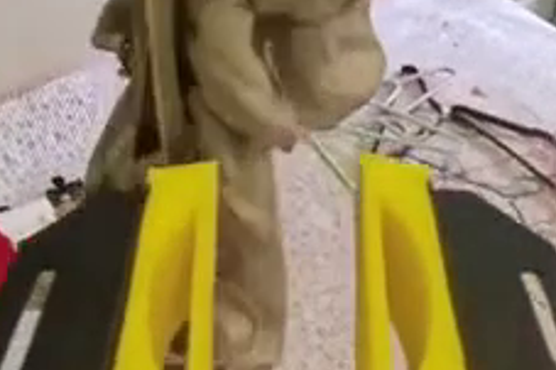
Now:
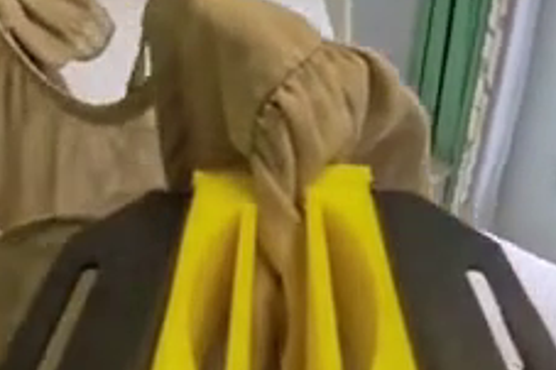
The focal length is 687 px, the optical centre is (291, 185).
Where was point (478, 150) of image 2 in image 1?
out of view
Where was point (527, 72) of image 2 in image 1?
out of view
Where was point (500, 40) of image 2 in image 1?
out of view
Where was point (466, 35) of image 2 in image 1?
out of view
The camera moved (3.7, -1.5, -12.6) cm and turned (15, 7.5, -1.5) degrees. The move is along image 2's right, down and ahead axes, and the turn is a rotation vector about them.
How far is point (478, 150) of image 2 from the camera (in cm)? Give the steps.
Same point in image 1: out of view, so can't triangulate
Depth: about 256.6 cm
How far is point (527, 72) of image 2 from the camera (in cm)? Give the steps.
Same point in image 1: out of view, so can't triangulate
Depth: about 264.7 cm
